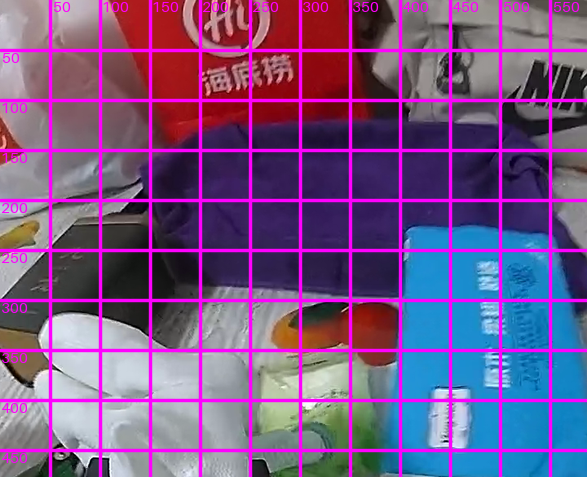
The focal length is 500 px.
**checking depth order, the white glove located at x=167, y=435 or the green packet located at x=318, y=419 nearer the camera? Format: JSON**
{"answer": "white glove"}

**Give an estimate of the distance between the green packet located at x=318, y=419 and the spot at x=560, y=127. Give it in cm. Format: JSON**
{"answer_cm": 35.4}

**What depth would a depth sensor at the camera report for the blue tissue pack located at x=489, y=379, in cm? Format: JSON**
{"answer_cm": 18.2}

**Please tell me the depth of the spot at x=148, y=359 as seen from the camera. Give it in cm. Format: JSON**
{"answer_cm": 14.1}

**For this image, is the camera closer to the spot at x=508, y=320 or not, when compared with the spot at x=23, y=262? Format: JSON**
{"answer": true}

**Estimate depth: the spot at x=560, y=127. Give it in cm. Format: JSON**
{"answer_cm": 40.7}

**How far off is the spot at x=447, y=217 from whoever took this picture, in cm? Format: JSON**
{"answer_cm": 37.1}

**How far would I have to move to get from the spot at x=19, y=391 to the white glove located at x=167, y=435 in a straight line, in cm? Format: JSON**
{"answer_cm": 24.8}

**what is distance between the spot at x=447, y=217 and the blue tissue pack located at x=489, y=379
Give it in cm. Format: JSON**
{"answer_cm": 20.5}

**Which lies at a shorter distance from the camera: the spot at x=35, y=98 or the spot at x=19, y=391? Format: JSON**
{"answer": "spot at x=19, y=391"}

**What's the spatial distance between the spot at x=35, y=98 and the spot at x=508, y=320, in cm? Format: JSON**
{"answer_cm": 45.3}

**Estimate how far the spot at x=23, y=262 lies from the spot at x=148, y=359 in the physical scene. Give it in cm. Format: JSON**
{"answer_cm": 39.0}

